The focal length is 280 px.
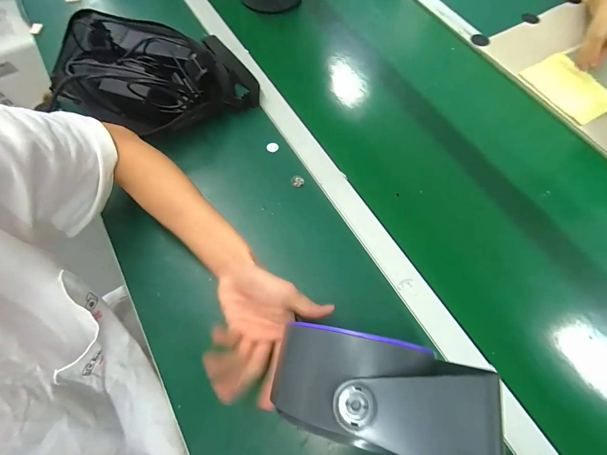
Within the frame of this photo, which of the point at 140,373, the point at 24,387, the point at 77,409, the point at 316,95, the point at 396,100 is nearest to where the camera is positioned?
the point at 24,387

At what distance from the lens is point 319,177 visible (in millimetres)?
441

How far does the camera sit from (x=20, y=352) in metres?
0.231

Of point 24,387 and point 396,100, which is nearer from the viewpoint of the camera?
point 24,387

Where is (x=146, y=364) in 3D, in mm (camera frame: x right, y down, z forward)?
(-212, 184, 381)

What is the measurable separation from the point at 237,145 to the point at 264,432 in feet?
1.299

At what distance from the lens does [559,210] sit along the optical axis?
43.2cm

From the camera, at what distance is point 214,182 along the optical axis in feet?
1.393

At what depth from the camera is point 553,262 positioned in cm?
41.3

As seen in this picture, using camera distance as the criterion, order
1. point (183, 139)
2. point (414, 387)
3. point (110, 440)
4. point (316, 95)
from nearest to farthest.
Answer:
point (414, 387)
point (110, 440)
point (183, 139)
point (316, 95)

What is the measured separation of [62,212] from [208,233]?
158mm

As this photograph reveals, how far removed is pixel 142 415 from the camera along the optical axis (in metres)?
0.370

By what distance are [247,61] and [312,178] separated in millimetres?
278

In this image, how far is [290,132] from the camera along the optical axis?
1.560ft

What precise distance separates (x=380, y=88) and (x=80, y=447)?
2.361 feet

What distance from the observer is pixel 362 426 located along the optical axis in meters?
0.186

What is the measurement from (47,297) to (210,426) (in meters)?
0.217

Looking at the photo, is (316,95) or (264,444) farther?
(316,95)

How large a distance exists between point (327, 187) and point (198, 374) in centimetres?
30.3

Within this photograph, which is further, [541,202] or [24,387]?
[541,202]

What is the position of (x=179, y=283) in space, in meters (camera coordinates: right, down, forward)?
(-0.159, 0.072, 0.362)

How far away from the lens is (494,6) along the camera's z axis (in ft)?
2.947

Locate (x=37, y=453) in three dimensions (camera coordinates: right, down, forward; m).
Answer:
(-0.216, 0.184, 0.230)
